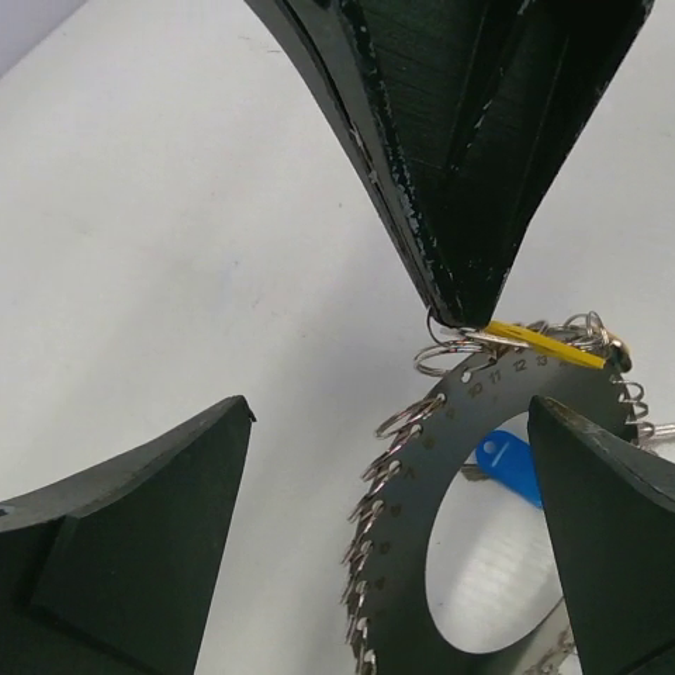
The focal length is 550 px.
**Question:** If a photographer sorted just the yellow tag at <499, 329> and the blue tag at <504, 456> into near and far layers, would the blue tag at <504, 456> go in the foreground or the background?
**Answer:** The background

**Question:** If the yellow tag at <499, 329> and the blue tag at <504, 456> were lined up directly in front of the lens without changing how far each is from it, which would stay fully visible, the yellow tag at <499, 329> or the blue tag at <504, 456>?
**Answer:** The yellow tag

